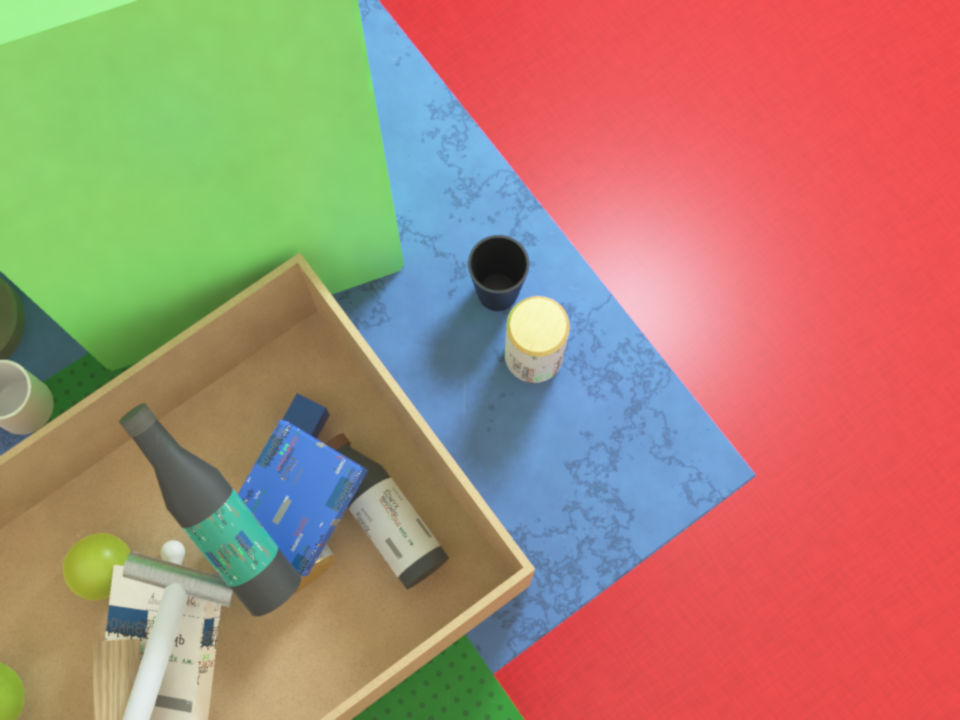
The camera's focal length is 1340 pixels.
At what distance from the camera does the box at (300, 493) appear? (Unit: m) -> About 1.4 meters.
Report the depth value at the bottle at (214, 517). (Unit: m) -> About 1.2 meters.
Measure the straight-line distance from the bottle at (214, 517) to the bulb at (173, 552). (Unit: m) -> About 0.2 meters.
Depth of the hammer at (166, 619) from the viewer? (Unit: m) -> About 1.3 meters.
